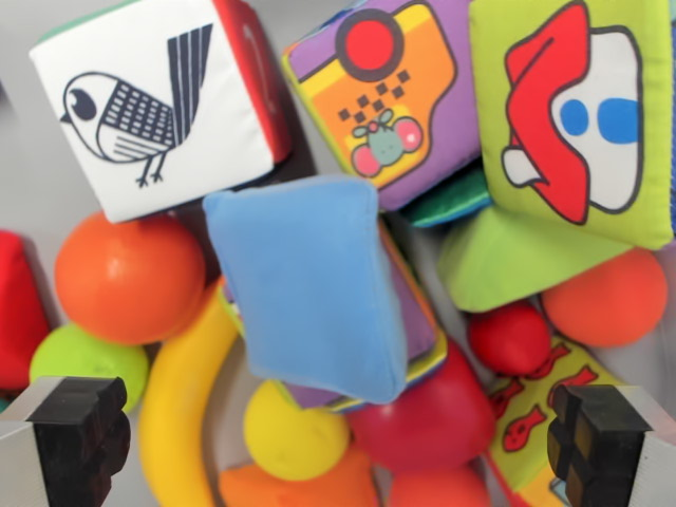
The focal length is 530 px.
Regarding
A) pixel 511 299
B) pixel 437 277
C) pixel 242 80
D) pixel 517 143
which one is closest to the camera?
pixel 517 143

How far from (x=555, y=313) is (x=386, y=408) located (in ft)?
0.343

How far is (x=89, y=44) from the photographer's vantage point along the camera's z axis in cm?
21.2

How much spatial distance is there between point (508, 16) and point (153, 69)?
0.135m

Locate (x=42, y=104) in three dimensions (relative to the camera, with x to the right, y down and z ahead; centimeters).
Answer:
(-16.4, -8.2, 29.1)

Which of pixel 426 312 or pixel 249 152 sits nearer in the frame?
pixel 249 152

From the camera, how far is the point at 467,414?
0.276m

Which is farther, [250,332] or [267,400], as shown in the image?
[267,400]

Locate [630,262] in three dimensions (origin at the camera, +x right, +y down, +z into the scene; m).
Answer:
(0.142, 0.003, 0.270)

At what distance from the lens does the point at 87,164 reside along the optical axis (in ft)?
0.738

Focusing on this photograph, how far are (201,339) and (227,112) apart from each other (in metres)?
0.135

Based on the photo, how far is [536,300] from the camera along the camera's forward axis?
0.317 m

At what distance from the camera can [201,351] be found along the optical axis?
300 millimetres

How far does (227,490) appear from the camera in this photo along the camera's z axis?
344 millimetres

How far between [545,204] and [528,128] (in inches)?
1.05

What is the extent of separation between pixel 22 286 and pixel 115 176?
124 millimetres

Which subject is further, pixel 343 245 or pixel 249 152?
pixel 249 152

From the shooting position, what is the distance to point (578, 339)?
0.291 meters

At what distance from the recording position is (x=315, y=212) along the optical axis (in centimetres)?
16.8

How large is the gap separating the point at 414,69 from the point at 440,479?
0.229m

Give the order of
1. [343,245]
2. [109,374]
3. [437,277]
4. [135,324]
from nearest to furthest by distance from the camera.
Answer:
[343,245], [135,324], [109,374], [437,277]

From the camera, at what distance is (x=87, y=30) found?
0.690 ft

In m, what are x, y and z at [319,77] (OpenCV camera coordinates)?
(-0.010, -0.070, 0.212)
